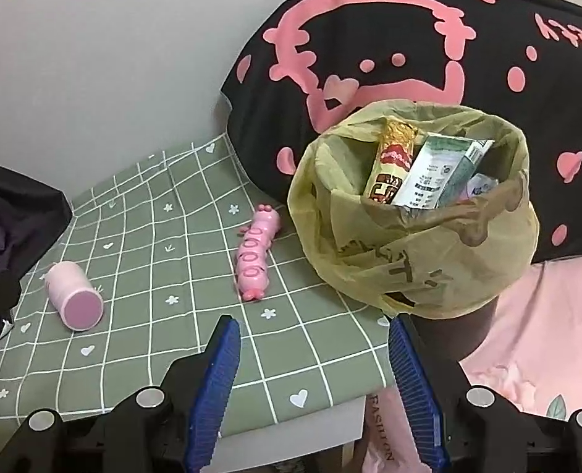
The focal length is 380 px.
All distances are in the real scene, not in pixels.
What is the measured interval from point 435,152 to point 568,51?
18.01 inches

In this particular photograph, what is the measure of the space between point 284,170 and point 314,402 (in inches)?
10.93

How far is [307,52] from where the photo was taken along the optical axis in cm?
50.0

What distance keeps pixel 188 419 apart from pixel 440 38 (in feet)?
1.813

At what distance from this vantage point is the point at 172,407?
78mm

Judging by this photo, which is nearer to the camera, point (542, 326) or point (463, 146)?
point (463, 146)

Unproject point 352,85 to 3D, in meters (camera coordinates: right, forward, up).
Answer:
(0.080, 0.476, 0.201)

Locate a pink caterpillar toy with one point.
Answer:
(256,261)

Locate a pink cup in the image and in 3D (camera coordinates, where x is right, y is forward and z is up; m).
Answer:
[73,295], at (-0.216, 0.332, -0.058)

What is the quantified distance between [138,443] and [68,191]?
2.067 feet

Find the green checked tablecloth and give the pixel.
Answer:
[141,259]

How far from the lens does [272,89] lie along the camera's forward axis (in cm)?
49.8

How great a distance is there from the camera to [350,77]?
47.3 cm

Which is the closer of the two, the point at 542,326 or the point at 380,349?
the point at 380,349

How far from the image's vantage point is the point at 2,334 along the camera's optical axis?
341 mm

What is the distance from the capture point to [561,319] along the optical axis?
46.2 centimetres

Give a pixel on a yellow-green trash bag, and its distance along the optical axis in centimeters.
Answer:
(413, 247), 28.2 centimeters

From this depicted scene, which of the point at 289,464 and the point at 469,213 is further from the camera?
the point at 289,464

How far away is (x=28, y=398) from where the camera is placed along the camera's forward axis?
0.269 m

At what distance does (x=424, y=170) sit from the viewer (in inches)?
14.93

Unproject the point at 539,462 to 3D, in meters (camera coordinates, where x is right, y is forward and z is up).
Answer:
(0.053, 0.059, -0.050)
